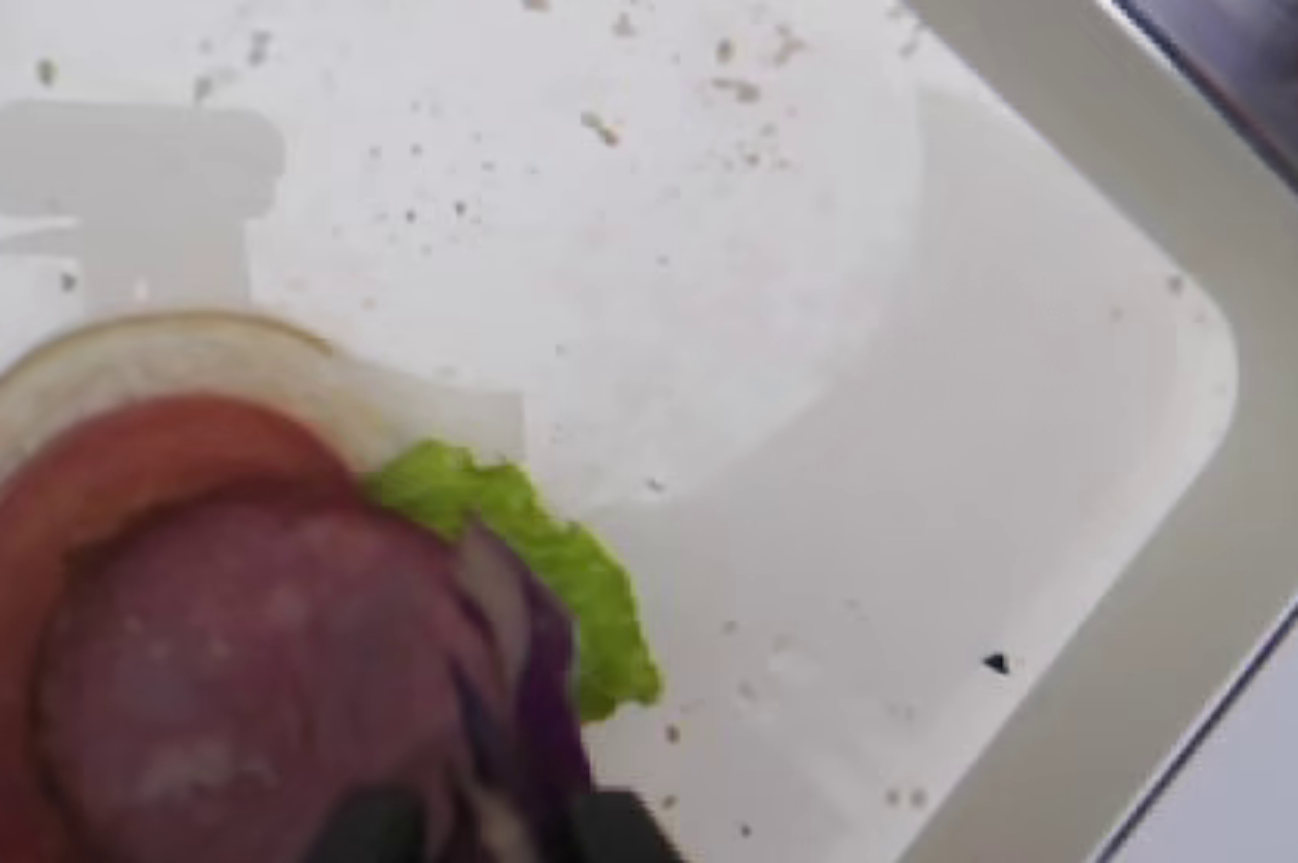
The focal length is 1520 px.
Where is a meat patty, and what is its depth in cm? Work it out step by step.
Pixel: (231, 696)
Endpoints: (75, 812), (434, 541)
Size in pixels = √((434 - 75)² + (812 - 541)²) = 450 px
Real size ≈ 5.2 cm
Depth = focal length · real size / size in pixels = 1520 · 5.2 / 450 = 17.6 cm
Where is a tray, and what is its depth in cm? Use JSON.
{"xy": [1166, 653], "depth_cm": 22.8}
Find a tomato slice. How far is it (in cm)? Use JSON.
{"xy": [32, 575], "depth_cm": 17.8}
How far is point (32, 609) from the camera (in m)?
0.178
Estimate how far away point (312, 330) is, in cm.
20.4
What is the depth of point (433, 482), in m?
0.193
